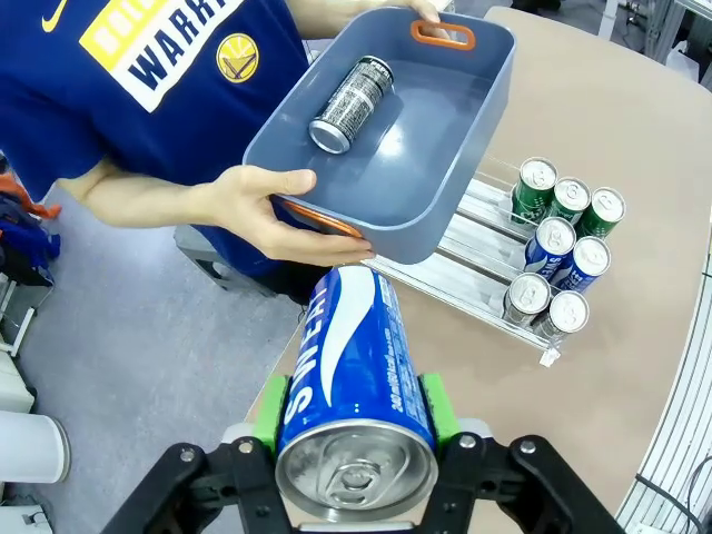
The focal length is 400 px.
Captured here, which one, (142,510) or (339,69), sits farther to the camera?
(339,69)

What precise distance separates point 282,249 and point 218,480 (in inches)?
10.68

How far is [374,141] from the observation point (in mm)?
451

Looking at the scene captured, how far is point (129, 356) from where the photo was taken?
5.653 feet

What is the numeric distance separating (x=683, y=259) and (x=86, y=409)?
2414mm

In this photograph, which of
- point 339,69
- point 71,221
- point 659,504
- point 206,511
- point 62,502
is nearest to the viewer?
point 206,511

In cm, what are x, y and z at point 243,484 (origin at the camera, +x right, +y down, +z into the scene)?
(-2.8, 5.3, 8.7)

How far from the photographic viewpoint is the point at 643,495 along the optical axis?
1.726 feet

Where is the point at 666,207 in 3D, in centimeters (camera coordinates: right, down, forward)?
(55.6, -11.4, 56.3)

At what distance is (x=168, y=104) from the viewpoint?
0.392 meters

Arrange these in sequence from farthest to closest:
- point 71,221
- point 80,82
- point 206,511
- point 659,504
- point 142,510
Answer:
point 71,221, point 659,504, point 80,82, point 206,511, point 142,510

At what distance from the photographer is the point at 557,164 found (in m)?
0.634

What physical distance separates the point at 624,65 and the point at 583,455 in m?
0.799

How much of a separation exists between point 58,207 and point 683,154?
10.371 ft

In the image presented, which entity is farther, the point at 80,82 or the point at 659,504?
the point at 659,504

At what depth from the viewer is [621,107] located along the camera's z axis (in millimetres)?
639

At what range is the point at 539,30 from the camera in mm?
741

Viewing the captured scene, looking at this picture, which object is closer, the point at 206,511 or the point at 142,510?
the point at 142,510

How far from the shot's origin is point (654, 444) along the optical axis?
554 mm

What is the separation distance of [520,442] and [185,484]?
3.64 inches

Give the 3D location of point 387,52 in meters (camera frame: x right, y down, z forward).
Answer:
(0.039, -0.282, 0.466)

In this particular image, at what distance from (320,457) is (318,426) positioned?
13 millimetres

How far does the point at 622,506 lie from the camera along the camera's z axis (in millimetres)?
535
